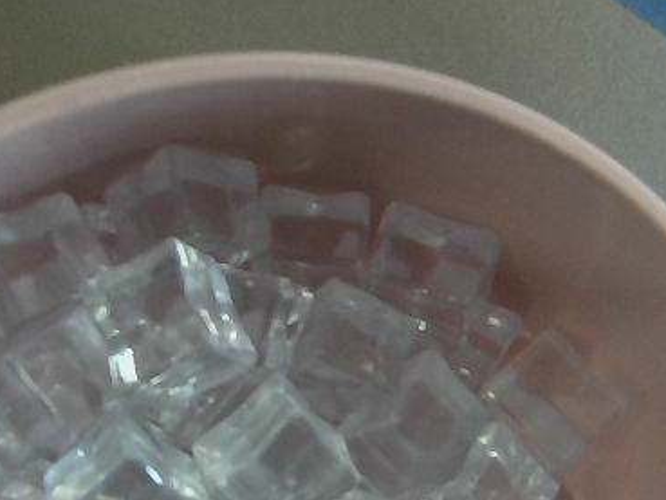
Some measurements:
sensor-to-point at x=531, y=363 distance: 7.0 inches.
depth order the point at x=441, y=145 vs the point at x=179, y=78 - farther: The point at x=441, y=145.
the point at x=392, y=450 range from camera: 7.0 inches.
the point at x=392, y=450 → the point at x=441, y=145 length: 2.7 inches.
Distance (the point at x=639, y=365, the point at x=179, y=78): 4.4 inches.
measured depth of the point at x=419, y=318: 7.1 inches.
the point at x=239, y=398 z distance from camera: 6.4 inches.
